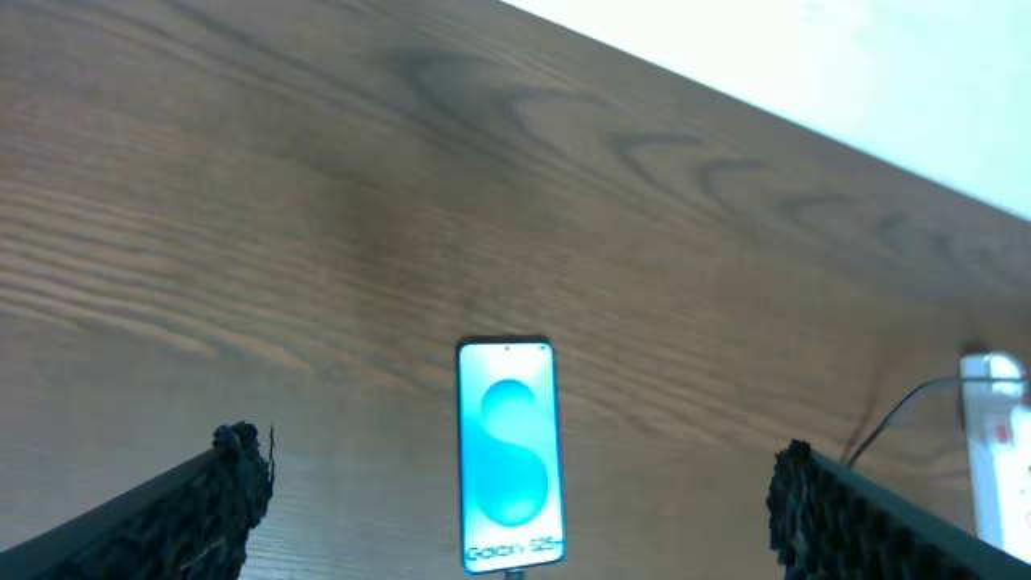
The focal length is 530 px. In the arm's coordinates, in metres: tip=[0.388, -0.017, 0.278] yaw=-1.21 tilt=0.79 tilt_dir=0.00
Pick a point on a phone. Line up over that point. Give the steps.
Phone: pixel (509, 445)
Where the gripper would land: (373, 444)
Offset right in the picture ≈ 0.094 m
Offset up in the picture ≈ 0.001 m
Picture right, in the arm's axes = (cos(yaw), sin(yaw)) = (cos(-1.21), sin(-1.21)) = (0.353, -0.936)
Picture up, in the arm's axes = (-sin(yaw), cos(yaw)) = (0.936, 0.353)
Move = offset right × picture right + offset up × picture up = 0.094 × (0.353, -0.936) + 0.001 × (0.936, 0.353) = (0.034, -0.088) m
Goal = tip + move = (0.388, -0.017) + (0.034, -0.088) = (0.422, -0.105) m
Distance to move = √(0.034² + (-0.088)²) = 0.094 m
Lined up before the move (within 0.02 m)? 0.094 ≥ 0.02, so no
